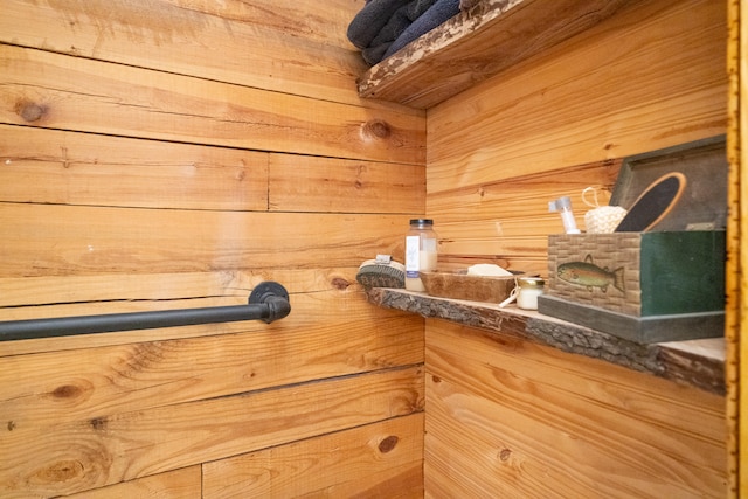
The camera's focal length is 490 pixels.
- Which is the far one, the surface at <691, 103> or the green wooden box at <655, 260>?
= surface at <691, 103>
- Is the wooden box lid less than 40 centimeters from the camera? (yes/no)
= No.
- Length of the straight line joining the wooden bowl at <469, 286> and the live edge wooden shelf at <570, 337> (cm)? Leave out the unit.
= 23.8
